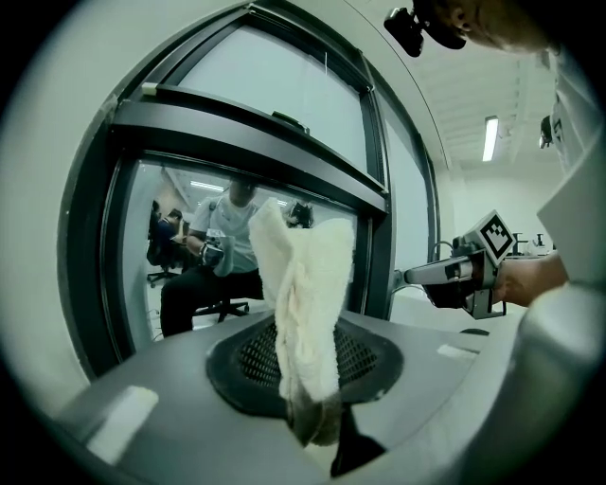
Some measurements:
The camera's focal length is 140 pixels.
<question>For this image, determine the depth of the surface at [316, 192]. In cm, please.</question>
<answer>Close to 42.4 cm.</answer>
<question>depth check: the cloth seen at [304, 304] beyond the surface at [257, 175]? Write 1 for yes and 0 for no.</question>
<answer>0</answer>
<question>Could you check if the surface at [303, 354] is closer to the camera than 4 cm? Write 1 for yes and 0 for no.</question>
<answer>0</answer>
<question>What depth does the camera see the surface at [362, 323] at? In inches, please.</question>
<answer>Approximately 3.1 in.</answer>
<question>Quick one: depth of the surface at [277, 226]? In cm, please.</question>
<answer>Maybe 10.4 cm.</answer>
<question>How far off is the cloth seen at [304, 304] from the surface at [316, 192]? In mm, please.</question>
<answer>Best guess: 383 mm.</answer>
